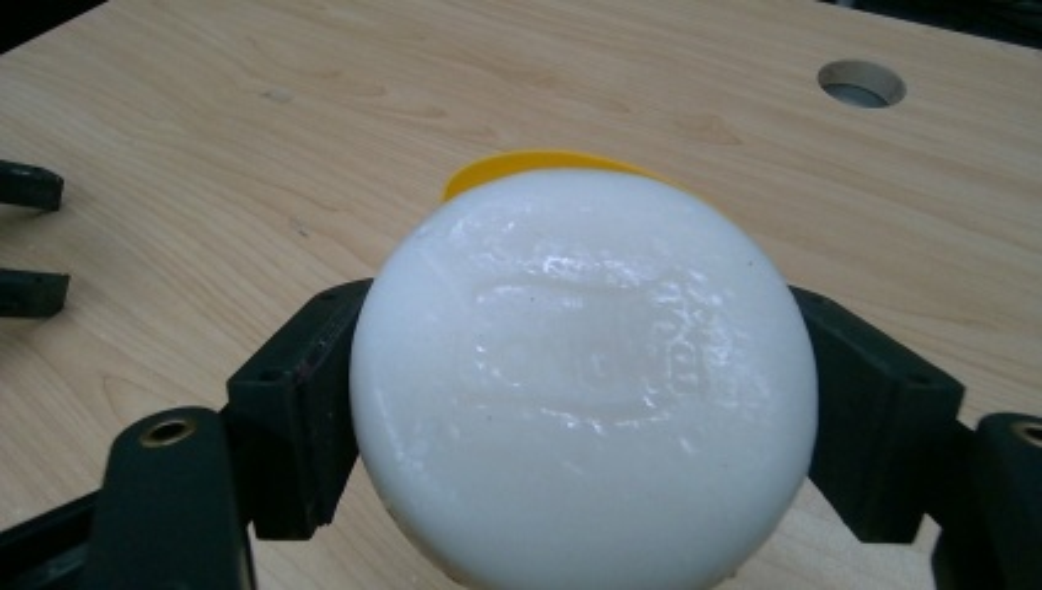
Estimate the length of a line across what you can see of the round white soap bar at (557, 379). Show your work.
Physical size: about 6.3 cm
Edges: (352, 379), (814, 379)
Size in the image = 814 - 352 = 462 px
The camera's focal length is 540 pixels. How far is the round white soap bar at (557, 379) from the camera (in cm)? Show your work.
Distance from the camera = focal length * physical size / size in the image = 540 * 6.3 / 462 = 7.4 cm
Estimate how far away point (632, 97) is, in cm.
32.9
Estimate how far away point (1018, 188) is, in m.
0.272
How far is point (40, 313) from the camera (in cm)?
24.6
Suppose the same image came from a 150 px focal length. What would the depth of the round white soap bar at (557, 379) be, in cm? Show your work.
Distance from the camera = focal length * physical size / size in the image = 150 * 6.3 / 462 = 2.0 cm
